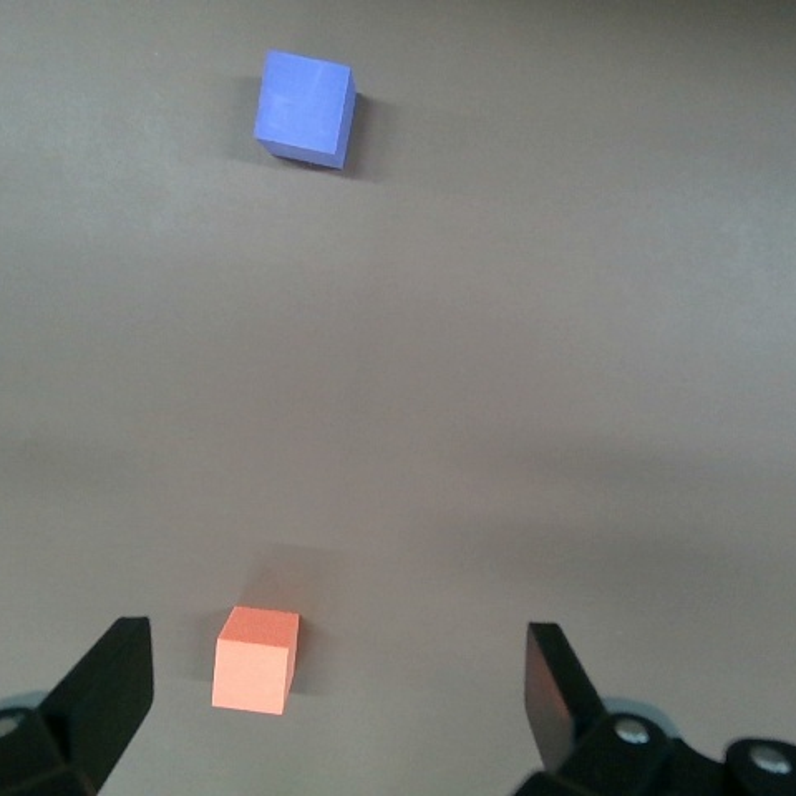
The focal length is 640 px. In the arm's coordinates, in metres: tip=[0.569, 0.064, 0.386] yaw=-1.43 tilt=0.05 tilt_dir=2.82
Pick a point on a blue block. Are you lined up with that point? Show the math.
Blue block: pixel (307, 92)
Where the gripper would land: (379, 398)
Error right in the image ≈ -0.046 m
Error up in the image ≈ 0.228 m
Image right, in the arm's axes = (cos(yaw), sin(yaw)) = (cos(-1.43), sin(-1.43)) = (0.140, -0.990)
Image up, in the arm's axes = (-sin(yaw), cos(yaw)) = (0.990, 0.140)
Move = error right * image right + error up * image up = -0.046 * (0.140, -0.990) + 0.228 * (0.990, 0.140) = (0.219, 0.077) m
Goal = tip + move = (0.569, 0.064) + (0.219, 0.077) = (0.788, 0.141) m
Length of the move = sqrt(0.219^2 + 0.077^2) = 0.232 m
Lined up (within 0.02 m)? 0.232 >= 0.02, so no
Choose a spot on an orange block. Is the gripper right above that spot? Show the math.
Orange block: pixel (259, 639)
Where the gripper would land: (379, 398)
Error right in the image ≈ -0.101 m
Error up in the image ≈ -0.196 m
Image right, in the arm's axes = (cos(yaw), sin(yaw)) = (cos(-1.43), sin(-1.43)) = (0.140, -0.990)
Image up, in the arm's axes = (-sin(yaw), cos(yaw)) = (0.990, 0.140)
Move = error right * image right + error up * image up = -0.101 * (0.140, -0.990) + (-0.196) * (0.990, 0.140) = (-0.208, 0.073) m
Goal = tip + move = (0.569, 0.064) + (-0.208, 0.073) = (0.361, 0.137) m
Length of the move = sqrt((-0.208)^2 + 0.073^2) = 0.220 m
Lined up (within 0.02 m)? 0.220 >= 0.02, so no
